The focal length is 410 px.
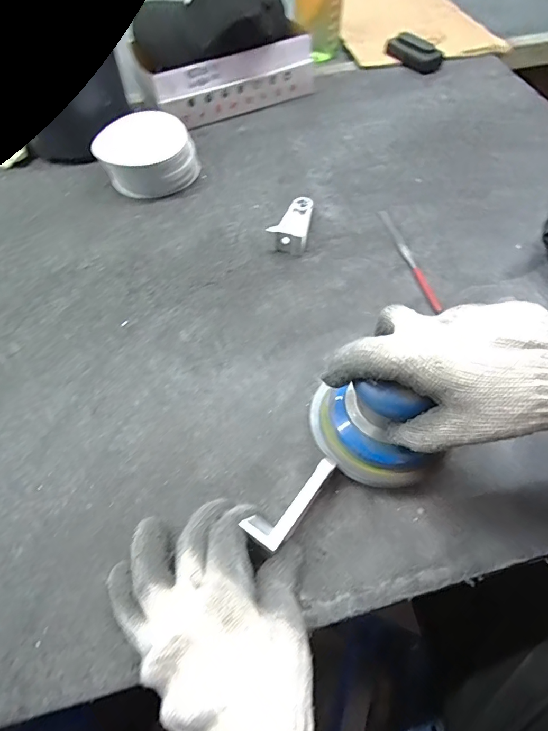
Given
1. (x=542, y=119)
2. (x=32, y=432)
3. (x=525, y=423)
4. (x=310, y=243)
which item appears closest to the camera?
(x=525, y=423)

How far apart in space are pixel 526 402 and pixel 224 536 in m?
0.210

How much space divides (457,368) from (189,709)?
0.250m

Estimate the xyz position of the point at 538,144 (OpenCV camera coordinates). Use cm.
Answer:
(39.8, -33.4, 61.9)

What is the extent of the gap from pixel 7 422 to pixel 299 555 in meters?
0.295

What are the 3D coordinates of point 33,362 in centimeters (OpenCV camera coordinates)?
(-24.8, -0.3, 42.4)

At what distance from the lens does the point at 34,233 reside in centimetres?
53.2

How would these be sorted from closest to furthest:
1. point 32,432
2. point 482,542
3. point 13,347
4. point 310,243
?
point 482,542 → point 32,432 → point 13,347 → point 310,243

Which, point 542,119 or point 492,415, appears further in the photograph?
point 542,119

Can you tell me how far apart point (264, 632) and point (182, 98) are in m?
0.676

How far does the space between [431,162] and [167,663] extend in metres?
0.661

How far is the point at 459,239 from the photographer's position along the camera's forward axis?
51.8 cm

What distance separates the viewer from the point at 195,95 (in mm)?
614

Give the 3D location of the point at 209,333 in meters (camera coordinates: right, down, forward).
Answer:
(-0.069, -0.034, 0.441)

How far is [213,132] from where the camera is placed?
643 millimetres

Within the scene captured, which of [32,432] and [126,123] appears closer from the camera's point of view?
[32,432]

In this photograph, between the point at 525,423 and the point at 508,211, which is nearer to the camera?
the point at 525,423

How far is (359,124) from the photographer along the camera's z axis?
65.7cm

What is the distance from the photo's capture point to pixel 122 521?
1.115 ft

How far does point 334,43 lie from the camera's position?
0.801 metres

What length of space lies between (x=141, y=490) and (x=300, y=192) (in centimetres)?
42.9

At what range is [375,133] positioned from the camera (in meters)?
0.642

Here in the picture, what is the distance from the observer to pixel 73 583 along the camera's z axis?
0.313 metres
